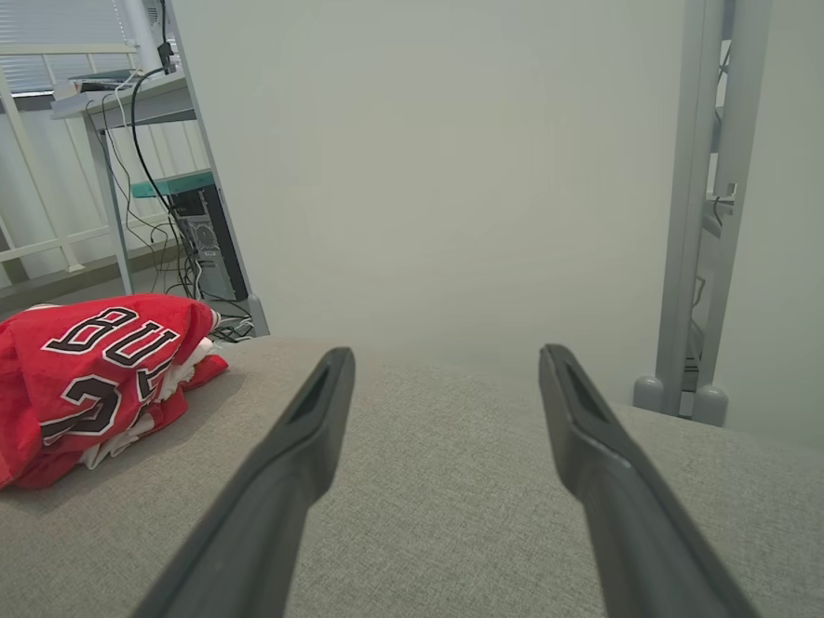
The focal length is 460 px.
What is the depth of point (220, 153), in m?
1.002
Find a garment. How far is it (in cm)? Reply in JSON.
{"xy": [74, 365], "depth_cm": 33.1}
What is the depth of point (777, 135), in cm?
45.8
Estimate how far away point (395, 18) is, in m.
0.636
